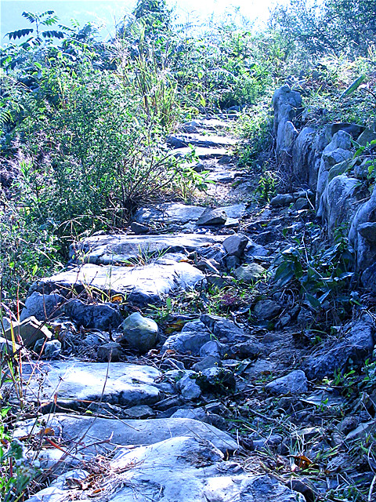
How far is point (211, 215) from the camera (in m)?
4.855
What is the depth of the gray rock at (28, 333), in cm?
289.8
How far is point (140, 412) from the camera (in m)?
2.353
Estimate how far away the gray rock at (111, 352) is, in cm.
290.4
